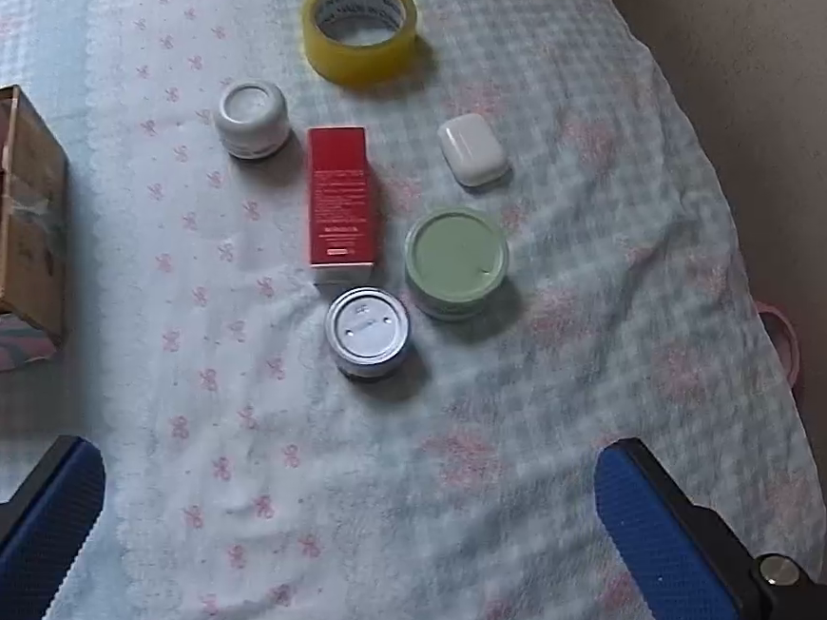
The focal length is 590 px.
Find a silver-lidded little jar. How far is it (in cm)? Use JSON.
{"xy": [369, 335], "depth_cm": 35.3}
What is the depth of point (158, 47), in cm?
47.1
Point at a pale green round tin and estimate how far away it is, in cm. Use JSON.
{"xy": [457, 261], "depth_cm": 36.6}
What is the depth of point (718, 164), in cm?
56.9
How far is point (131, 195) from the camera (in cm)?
42.7
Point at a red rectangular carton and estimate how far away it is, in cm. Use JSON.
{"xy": [341, 207], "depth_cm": 38.2}
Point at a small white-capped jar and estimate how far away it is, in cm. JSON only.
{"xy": [253, 119], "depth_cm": 39.6}
